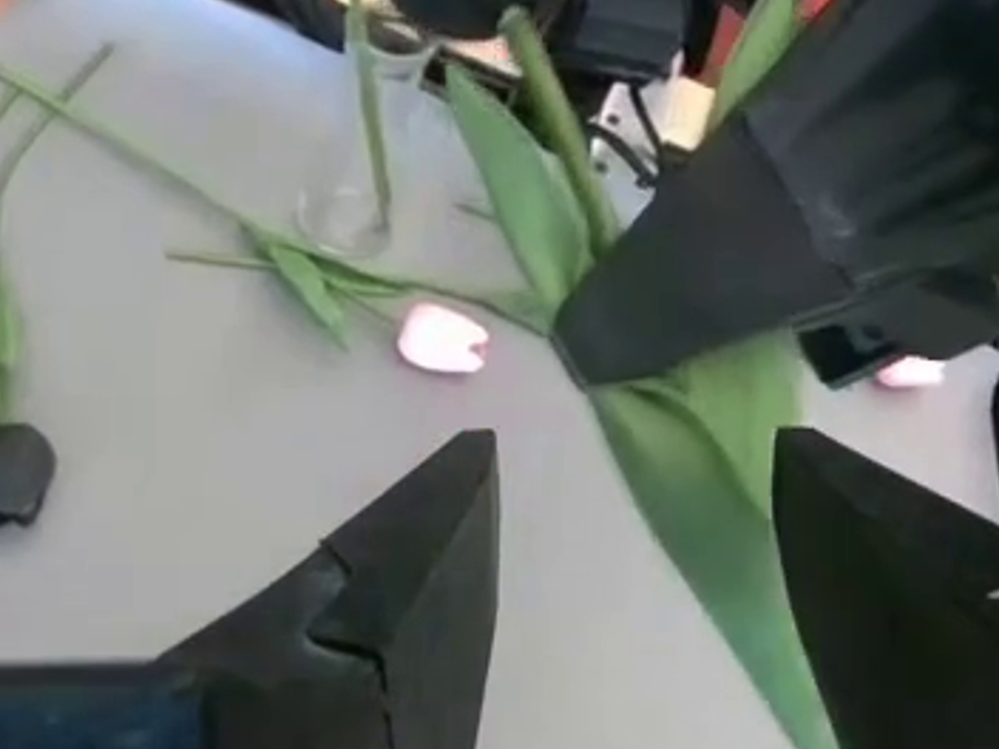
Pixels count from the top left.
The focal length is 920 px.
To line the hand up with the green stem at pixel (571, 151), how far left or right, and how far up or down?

Left: 0.007 m, then up: 0.028 m

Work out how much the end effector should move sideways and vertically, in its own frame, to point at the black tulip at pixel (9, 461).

Left: 0.233 m, then down: 0.136 m

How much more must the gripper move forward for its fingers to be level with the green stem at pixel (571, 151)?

0.049 m

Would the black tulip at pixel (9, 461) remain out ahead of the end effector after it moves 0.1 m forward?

Yep

